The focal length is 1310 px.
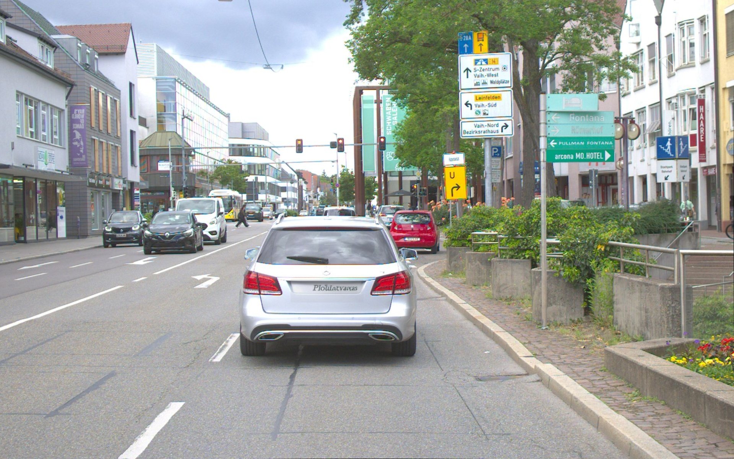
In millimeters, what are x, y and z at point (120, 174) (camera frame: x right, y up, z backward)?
(-14333, 2930, -77081)

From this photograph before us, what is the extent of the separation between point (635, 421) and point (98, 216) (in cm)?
6403

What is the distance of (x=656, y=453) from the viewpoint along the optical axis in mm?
7836

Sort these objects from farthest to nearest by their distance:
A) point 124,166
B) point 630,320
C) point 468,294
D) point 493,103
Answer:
1. point 124,166
2. point 493,103
3. point 468,294
4. point 630,320

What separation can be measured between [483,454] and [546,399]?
8.39ft

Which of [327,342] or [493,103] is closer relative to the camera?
[327,342]

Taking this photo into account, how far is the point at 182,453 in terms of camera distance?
838 centimetres

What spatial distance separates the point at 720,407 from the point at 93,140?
60613 millimetres

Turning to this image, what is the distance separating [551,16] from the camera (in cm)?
4195

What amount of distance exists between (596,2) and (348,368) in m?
30.8

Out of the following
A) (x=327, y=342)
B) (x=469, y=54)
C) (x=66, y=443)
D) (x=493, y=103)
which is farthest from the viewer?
(x=469, y=54)

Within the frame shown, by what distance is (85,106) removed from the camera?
219 feet

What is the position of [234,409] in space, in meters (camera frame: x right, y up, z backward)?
(-1.01, -1.42, -10.16)

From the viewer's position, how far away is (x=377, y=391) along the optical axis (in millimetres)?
11213

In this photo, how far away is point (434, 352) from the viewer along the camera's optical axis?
14328 millimetres

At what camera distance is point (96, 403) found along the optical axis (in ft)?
34.5

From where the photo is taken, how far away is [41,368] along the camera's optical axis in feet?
41.5

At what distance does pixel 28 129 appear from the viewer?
184ft

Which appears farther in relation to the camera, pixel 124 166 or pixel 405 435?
pixel 124 166

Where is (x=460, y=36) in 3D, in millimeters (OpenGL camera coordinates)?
(2822, 5532, -38769)

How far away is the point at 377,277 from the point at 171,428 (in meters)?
3.74

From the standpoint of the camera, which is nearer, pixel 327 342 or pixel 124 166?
pixel 327 342

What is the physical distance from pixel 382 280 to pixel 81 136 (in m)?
60.6
